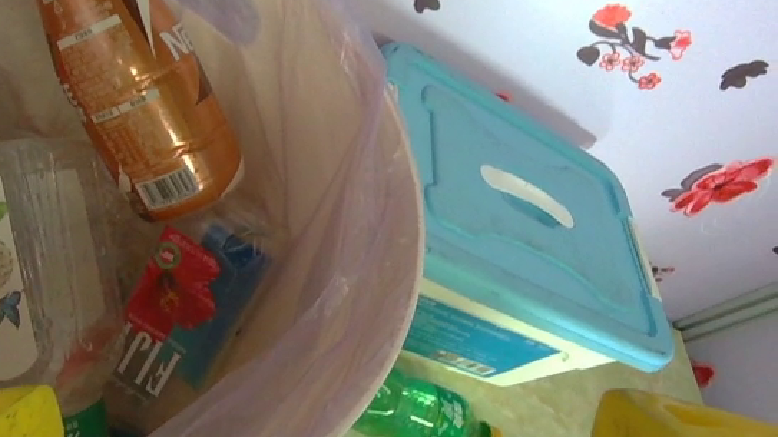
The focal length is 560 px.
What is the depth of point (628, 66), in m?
0.569
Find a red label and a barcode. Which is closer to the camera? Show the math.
Red label: pixel (171, 297), depth ≈ 27.3 cm
Barcode: pixel (178, 186), depth ≈ 24.5 cm
Compare the depths: 24.5 < 27.3
Answer: barcode
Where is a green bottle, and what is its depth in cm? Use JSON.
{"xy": [413, 411], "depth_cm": 47.7}
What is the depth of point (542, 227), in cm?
49.4
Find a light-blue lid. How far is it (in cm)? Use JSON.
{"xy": [527, 218], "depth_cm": 48.7}
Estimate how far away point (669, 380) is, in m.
0.814
